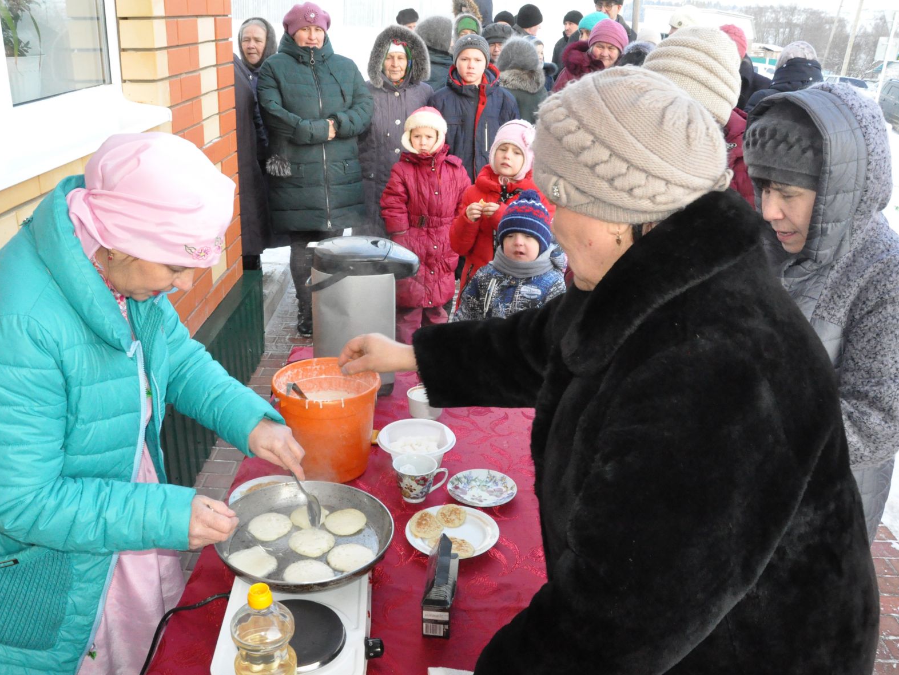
[request] quick check: the grey knitted hat located at (627, 147) or the frying pan located at (286, 553) closer to cam? Tell me briefly.
[reply] The grey knitted hat.
[request] How much greater is the camera distance to the white bowl located at (417, 432) than to the orange plastic bucket located at (329, 417)? Tell me briefly.
[reply] 0.29 m more distance.
[request] Which of the white plate located at (466, 531) and the bottle of sunflower oil located at (265, 653) is the camera farther from? Answer in a sentence.
[reply] The white plate is the farther one.
[request] Between pixel (708, 344) and pixel (176, 505), what's closest to the camera? Tell me briefly.
[reply] Pixel (708, 344), it seems.
[request] Length of the straight line joining the white plate located at (466, 531) and the frying pan located at (286, 553)? Tell me briefly.
[reply] Looks like 0.36 m.
